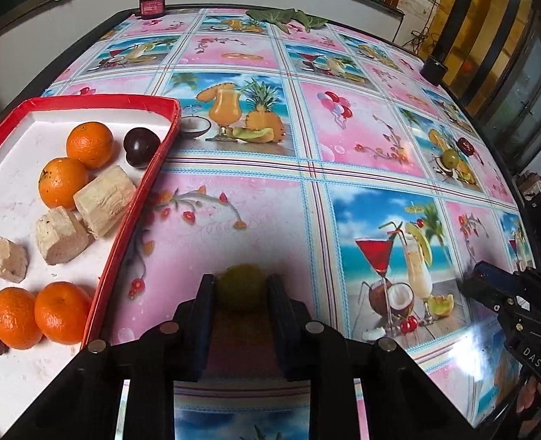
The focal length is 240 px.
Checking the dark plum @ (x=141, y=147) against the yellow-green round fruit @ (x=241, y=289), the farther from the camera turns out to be the dark plum.
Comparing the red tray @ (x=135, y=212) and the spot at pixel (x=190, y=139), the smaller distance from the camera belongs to the red tray @ (x=135, y=212).
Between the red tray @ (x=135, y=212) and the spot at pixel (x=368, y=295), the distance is 14.8 centimetres.
